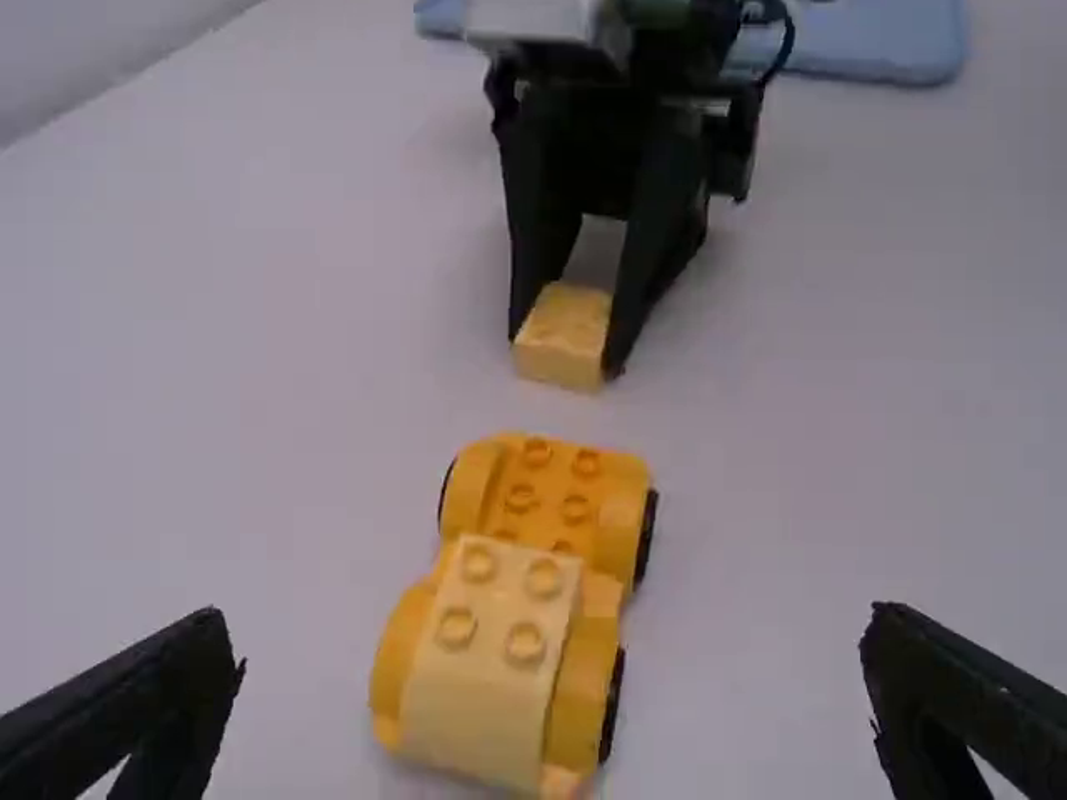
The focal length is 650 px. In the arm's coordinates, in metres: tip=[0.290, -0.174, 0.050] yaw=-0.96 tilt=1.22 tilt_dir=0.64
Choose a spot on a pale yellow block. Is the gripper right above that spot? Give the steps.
Pale yellow block: at (485, 659)
Where the gripper would land: (578, 770)
Error right in the image ≈ -0.019 m
Error up in the image ≈ 0.020 m
Image right, in the arm's axes = (cos(yaw), sin(yaw)) = (cos(-0.96), sin(-0.96)) = (0.574, -0.819)
Image up, in the arm's axes = (-sin(yaw), cos(yaw)) = (0.819, 0.574)
Move = error right × image right + error up × image up = -0.019 × (0.574, -0.819) + 0.020 × (0.819, 0.574) = (0.005, 0.027) m
Goal = tip + move = (0.290, -0.174) + (0.005, 0.027) = (0.295, -0.147) m
Length of the move = √(0.005² + 0.027²) = 0.027 m
Lined up (within 0.02 m)? 0.027 ≥ 0.02, so no
